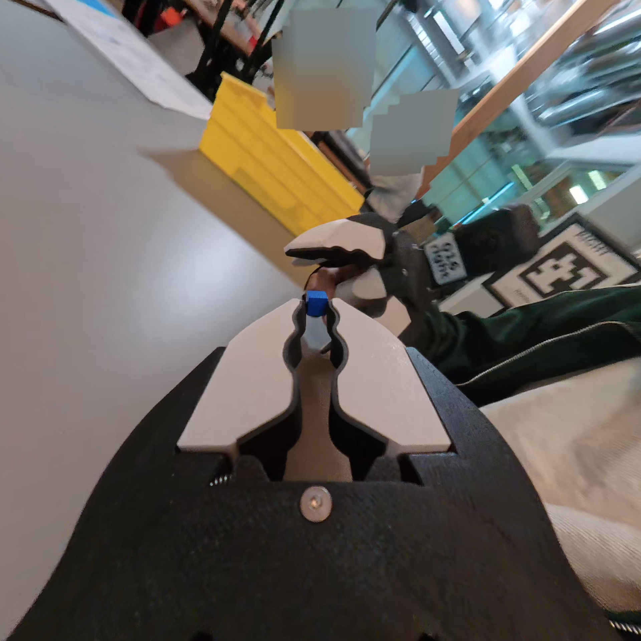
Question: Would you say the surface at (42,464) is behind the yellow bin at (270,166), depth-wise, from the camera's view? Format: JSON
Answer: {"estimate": false}

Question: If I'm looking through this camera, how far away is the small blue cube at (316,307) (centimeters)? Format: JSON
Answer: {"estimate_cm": 13.3}

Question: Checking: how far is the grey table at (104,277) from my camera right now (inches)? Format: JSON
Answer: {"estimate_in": 7.1}

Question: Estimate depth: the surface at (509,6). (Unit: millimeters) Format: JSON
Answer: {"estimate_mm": 2936}

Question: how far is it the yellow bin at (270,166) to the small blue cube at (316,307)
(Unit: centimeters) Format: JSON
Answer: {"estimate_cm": 36.0}

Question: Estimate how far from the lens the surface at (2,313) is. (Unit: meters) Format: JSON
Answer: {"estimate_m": 0.132}

